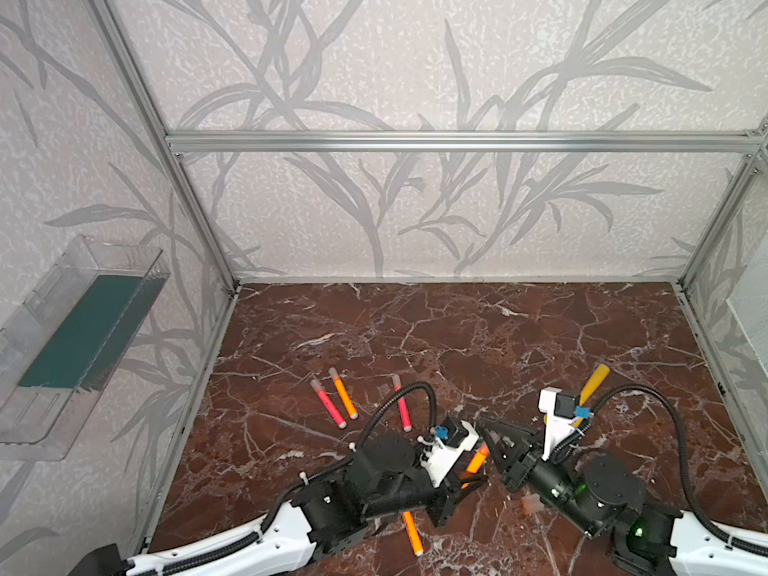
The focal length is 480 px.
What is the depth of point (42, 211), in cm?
69.6
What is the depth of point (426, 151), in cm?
101.2
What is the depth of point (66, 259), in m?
0.729
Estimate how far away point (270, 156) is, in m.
1.011
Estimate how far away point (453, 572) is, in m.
0.803
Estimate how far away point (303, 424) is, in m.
0.979
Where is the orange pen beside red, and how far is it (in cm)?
(334, 373), 105.0 cm
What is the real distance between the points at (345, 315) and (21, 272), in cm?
62.0
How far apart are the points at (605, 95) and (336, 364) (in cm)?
77.9
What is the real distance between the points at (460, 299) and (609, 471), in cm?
70.0
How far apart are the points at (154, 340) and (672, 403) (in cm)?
107.6
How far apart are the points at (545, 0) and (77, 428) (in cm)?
94.5
